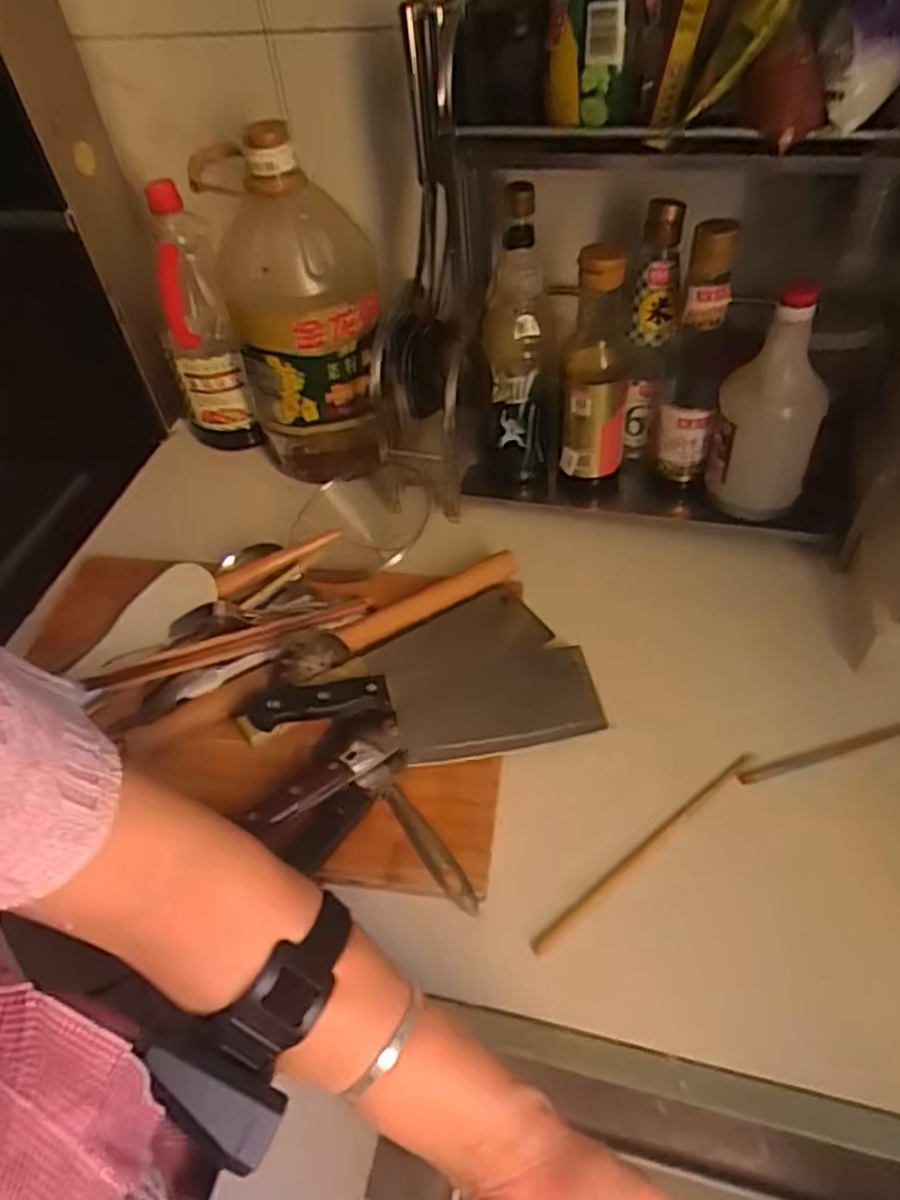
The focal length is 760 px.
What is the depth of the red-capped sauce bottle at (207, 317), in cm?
82.4
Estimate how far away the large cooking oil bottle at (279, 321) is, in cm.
76.6
